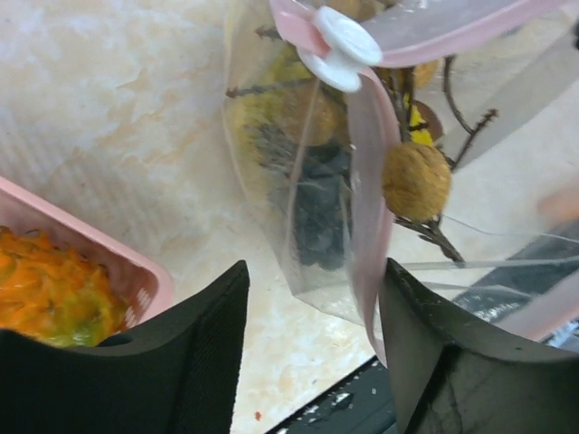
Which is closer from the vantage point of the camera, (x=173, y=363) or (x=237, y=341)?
(x=173, y=363)

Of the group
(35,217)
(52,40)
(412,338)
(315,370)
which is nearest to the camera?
(412,338)

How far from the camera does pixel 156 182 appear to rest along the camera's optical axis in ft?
1.029

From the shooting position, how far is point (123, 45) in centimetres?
31.2

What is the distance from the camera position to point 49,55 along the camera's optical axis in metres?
0.293

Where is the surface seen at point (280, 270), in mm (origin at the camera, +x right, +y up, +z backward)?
(-7, -47, -346)

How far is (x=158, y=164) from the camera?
0.315 m

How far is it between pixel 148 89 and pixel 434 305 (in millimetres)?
292

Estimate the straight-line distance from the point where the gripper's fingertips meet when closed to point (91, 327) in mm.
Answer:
140

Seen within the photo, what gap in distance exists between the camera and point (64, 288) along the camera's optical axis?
21.3 cm

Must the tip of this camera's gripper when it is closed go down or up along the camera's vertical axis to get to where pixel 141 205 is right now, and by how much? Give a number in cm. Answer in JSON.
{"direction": "up", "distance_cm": 2.8}

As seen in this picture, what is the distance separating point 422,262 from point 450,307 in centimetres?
32.0

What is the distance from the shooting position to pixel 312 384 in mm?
349

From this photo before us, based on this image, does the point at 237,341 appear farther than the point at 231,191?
No

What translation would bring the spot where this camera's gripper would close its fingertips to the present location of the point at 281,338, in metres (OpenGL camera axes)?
(-0.016, -0.087, -0.193)

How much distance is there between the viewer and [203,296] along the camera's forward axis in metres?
0.106

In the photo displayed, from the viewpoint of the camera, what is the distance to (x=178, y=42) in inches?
12.85

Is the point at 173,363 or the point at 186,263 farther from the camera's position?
the point at 186,263

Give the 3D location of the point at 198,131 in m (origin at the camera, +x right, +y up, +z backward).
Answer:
(-0.074, 0.070, -0.328)

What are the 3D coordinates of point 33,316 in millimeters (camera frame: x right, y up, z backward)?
(-125, -48, -198)

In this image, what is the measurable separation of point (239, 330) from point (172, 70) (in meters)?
0.260

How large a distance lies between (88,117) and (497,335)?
31.1cm

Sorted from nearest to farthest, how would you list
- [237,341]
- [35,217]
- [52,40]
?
[237,341]
[35,217]
[52,40]

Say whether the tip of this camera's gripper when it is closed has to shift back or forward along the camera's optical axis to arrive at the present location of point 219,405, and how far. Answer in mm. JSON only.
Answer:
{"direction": "back", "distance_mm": 44}

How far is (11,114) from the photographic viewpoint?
283 millimetres

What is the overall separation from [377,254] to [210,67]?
266 mm

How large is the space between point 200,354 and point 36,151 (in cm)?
26.7
